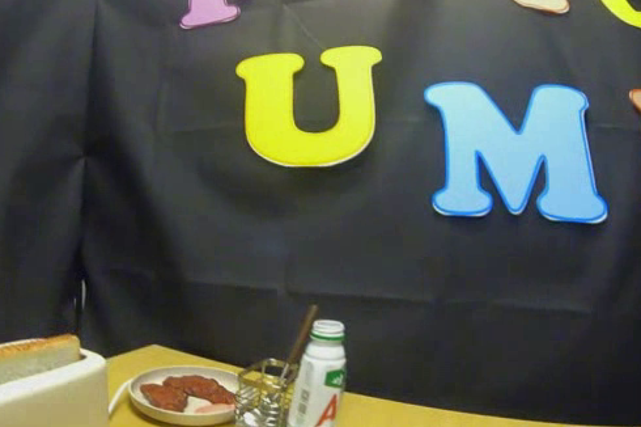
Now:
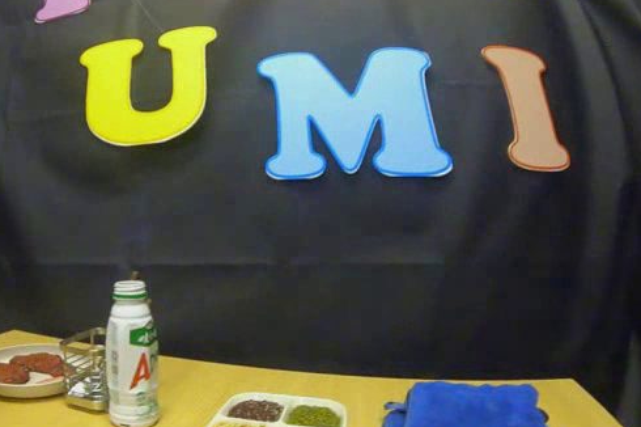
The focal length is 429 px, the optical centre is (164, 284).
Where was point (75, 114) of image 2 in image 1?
[231, 128]
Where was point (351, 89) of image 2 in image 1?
[517, 126]
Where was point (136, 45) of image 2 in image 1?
[297, 60]
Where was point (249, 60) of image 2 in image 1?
[413, 87]
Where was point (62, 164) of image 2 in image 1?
[217, 180]
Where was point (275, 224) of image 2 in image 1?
[436, 260]
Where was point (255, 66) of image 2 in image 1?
[421, 93]
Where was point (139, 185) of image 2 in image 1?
[299, 208]
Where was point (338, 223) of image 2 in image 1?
[498, 264]
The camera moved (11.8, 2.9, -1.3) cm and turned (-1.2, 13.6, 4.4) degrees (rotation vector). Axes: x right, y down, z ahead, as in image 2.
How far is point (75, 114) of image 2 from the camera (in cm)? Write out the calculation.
Same point in image 1: (231, 128)
Lens distortion: too large to triangulate
Depth by eye ≈ 89.8 cm
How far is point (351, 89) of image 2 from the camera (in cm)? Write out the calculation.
Same point in image 1: (517, 126)
Lens distortion: too large to triangulate
Depth by eye ≈ 67.1 cm
